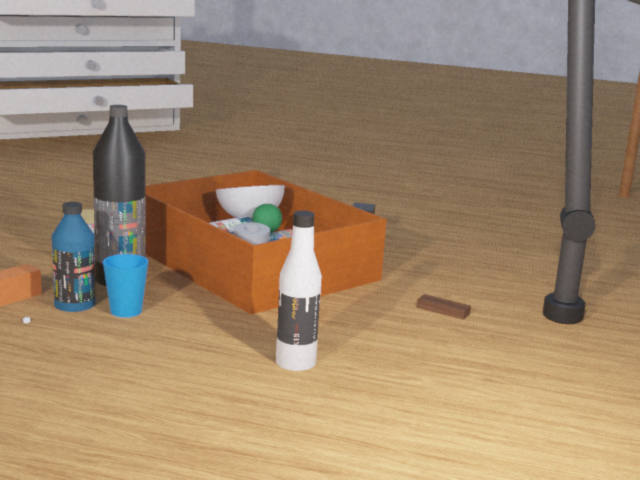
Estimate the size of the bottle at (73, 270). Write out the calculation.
Physical size: about 17.9 cm
Edges: (72, 202), (74, 311)
Apparent size = sqrt((74 - 72)^2 + (311 - 202)^2) = 109 px
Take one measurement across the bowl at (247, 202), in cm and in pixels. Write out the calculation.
Physical size: about 11.5 cm
Edges: (221, 204), (280, 200)
Apparent size = sqrt((280 - 221)^2 + (204 - 200)^2) = 59 px
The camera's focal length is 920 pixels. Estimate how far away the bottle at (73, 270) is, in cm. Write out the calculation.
Distance = focal length * physical size / apparent size = 920 * 17.9 / 109 = 151.1 cm
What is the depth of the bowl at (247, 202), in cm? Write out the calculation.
Distance = focal length * physical size / apparent size = 920 * 11.5 / 59 = 179.3 cm
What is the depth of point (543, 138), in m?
3.06
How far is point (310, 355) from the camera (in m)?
1.35
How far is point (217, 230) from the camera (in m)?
1.57
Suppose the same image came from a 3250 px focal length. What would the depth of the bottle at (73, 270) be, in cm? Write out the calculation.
Distance = focal length * physical size / apparent size = 3250 * 17.9 / 109 = 533.7 cm
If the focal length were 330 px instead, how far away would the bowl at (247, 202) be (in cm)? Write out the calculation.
Distance = focal length * physical size / apparent size = 330 * 11.5 / 59 = 64.3 cm
